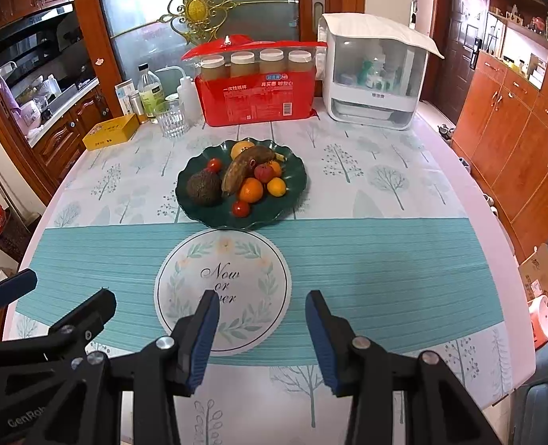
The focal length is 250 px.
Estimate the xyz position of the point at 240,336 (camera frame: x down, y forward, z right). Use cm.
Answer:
(15.0, 29.2, -4.3)

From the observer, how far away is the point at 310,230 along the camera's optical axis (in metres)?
0.39

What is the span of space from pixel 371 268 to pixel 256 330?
193 millimetres

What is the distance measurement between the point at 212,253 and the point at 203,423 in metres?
0.26

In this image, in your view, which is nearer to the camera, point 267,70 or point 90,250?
point 90,250

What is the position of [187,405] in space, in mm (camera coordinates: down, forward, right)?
(233, 230, -107)

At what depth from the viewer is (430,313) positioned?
0.29m

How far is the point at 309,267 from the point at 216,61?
48.1 centimetres

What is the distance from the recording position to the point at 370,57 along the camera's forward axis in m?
0.46

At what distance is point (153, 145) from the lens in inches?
22.80

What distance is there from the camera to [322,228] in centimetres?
39.6

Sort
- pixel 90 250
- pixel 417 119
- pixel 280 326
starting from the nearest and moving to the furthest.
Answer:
pixel 280 326, pixel 90 250, pixel 417 119

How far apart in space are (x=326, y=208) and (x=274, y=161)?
132mm

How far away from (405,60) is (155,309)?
0.74m

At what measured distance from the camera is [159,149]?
560 millimetres

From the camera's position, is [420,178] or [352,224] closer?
[352,224]

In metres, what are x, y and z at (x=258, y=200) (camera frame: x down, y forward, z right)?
(-0.039, 0.428, -0.028)

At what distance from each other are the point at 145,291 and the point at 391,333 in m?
0.37

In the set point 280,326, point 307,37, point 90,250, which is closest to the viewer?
point 280,326

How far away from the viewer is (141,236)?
0.39 meters

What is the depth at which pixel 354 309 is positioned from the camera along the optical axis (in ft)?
1.02

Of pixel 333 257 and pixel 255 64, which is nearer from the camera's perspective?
pixel 333 257

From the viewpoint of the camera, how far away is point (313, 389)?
24.6 centimetres
